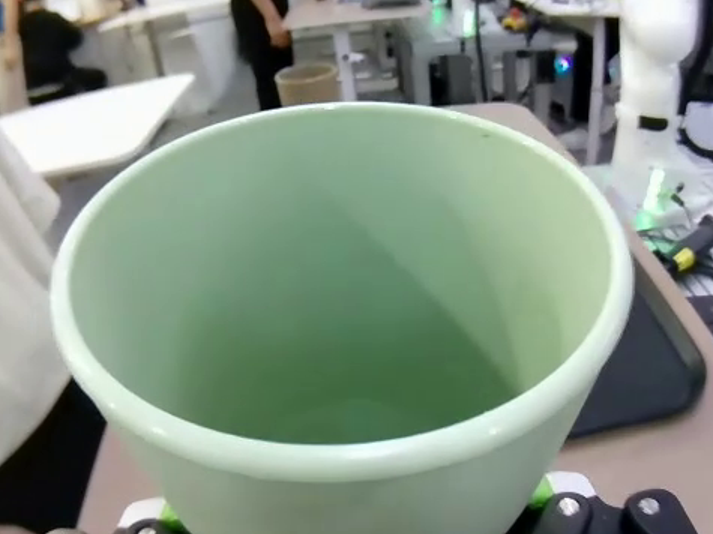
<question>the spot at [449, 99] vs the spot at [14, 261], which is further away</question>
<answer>The spot at [449, 99].</answer>
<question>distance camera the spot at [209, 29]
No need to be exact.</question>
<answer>About 11 ft.</answer>
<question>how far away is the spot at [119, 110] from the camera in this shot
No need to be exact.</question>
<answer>About 4 ft.</answer>
